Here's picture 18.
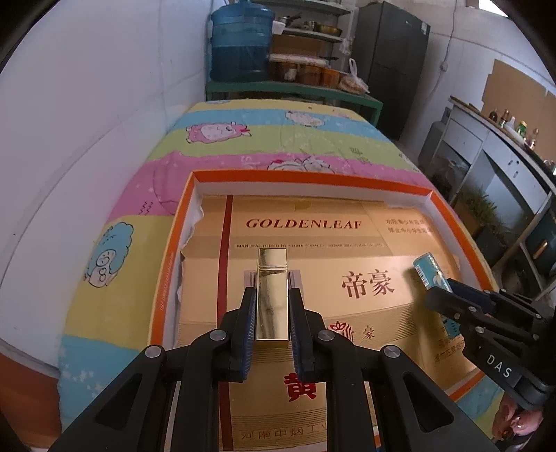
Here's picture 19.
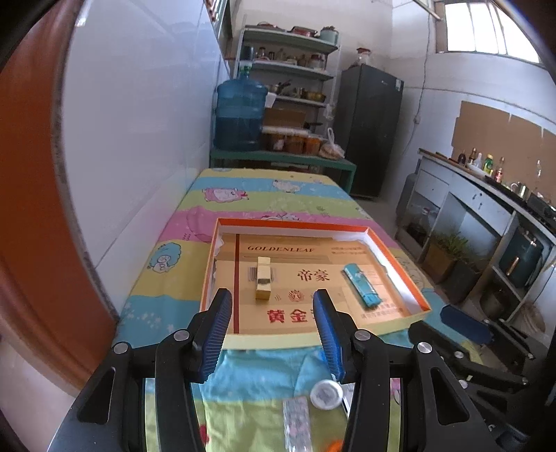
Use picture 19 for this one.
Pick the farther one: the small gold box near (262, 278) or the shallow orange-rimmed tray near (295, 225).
the shallow orange-rimmed tray
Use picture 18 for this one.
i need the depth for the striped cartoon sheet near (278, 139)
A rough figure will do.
roughly 33 centimeters
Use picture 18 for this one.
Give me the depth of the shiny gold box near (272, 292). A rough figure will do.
roughly 12 centimeters
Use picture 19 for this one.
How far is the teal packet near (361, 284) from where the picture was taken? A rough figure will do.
roughly 29 centimeters
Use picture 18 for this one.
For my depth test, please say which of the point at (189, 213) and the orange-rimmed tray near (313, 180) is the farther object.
the orange-rimmed tray near (313, 180)
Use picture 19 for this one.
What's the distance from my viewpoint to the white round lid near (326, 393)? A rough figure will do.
roughly 16 centimeters
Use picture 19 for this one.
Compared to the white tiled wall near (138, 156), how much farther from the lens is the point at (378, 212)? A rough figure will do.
roughly 174 centimeters
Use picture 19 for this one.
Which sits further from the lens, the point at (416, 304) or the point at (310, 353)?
the point at (416, 304)
